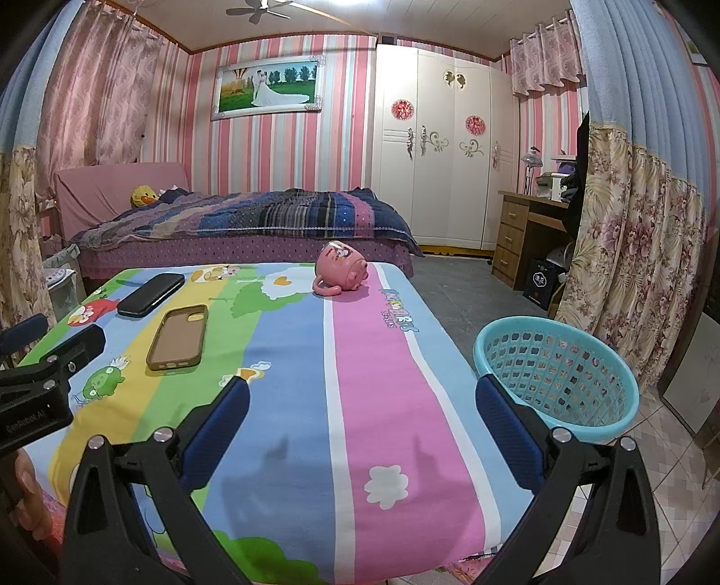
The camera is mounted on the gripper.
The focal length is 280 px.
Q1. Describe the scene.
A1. A bedroom with striped pink walls is seen over a table with a colorful striped cartoon cover, which holds a pink mug-like object lying on its side, a brown phone case and a black object. A light blue plastic basket stands to the right of the table. Behind are a bed with a dark plaid cover, a white wardrobe, a wooden desk and a framed picture on the wall.

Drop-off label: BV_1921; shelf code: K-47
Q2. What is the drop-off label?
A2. BV_1921

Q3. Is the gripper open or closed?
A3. The gripper is open, with its jaws spread wide apart.

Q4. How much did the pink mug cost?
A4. The photo can't show what it cost, so I can't tell.

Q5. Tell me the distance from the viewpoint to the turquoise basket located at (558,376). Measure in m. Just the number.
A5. 0.368

